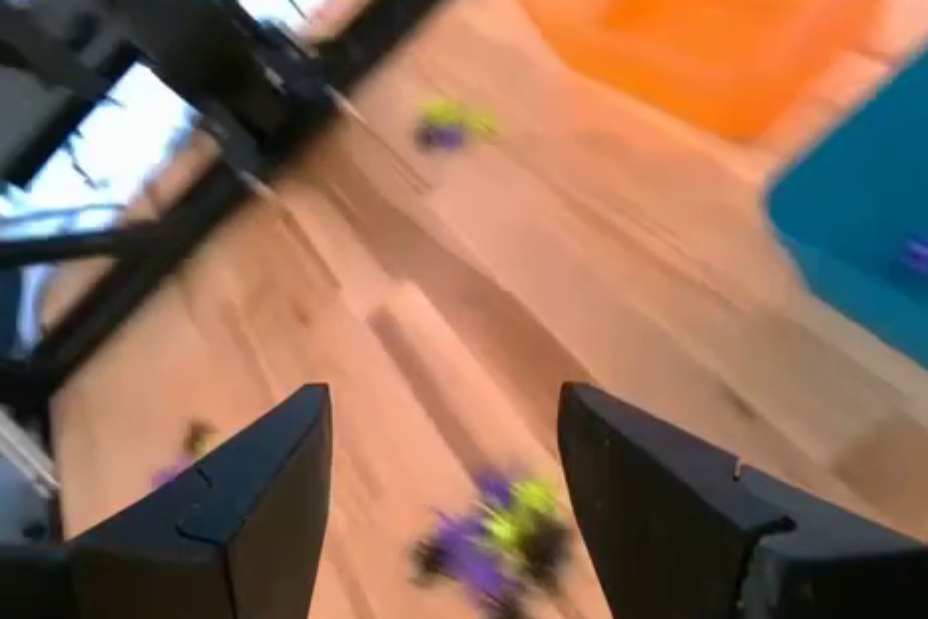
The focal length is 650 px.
The teal bin located at (903, 188): how far in front of the fingers, along the direction the hand points?
Answer: approximately 209 millimeters
lateral delta fingertips to the teal bin located at (903, 188)
Answer: right 231 millimeters
